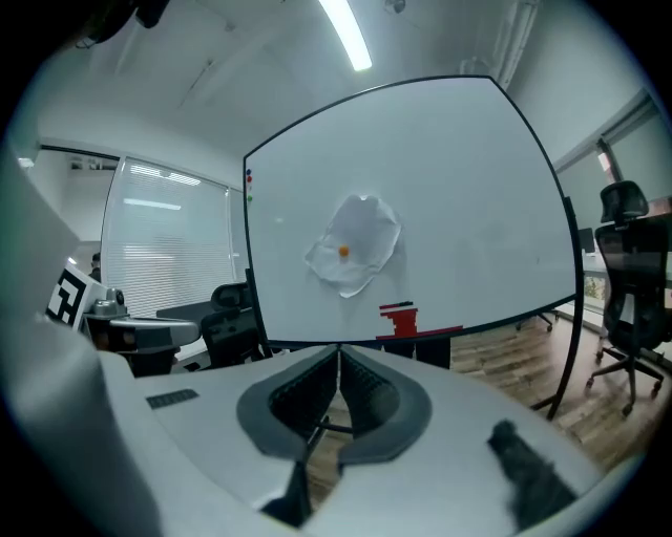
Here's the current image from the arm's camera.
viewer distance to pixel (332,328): 49.5 cm
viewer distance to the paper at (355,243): 46.0 cm
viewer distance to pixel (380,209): 41.9 cm
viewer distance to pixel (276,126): 234.1 cm
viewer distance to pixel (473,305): 34.5 cm
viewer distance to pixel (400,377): 6.3 cm
